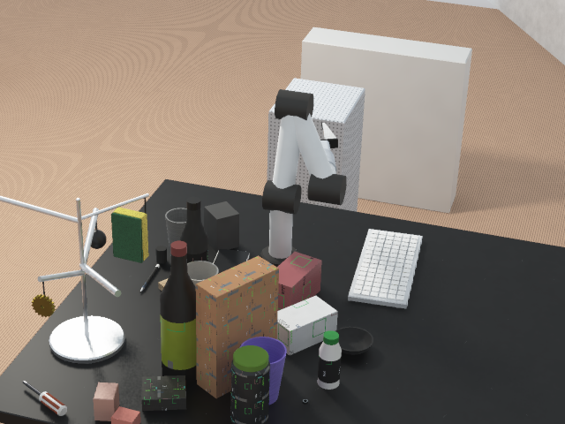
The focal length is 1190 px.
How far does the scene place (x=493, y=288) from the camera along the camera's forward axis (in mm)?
2667

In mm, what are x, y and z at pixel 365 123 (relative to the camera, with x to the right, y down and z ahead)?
(314, -337, 4515)

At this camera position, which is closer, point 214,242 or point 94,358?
point 94,358

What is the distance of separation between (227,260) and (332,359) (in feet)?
1.677

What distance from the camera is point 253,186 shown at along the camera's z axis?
4.741m

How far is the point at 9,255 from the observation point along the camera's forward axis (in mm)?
4242

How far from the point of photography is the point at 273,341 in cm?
229.3

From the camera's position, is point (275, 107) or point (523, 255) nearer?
point (275, 107)

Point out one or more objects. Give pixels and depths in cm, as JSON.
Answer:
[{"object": "gear", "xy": [43, 306], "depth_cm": 229.7}, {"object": "block", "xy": [125, 416], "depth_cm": 220.6}]

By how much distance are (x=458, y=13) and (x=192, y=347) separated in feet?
15.106

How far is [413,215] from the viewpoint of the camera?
457.2cm

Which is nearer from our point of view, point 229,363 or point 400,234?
point 229,363

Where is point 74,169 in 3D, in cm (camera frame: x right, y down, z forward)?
(-84.5, -17.4, 482.9)

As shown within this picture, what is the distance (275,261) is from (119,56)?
3417 mm

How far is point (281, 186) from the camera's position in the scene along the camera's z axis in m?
2.609

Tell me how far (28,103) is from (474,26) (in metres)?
2.450

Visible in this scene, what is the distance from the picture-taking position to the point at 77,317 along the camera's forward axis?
98.41 inches

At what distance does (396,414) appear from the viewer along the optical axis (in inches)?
89.50
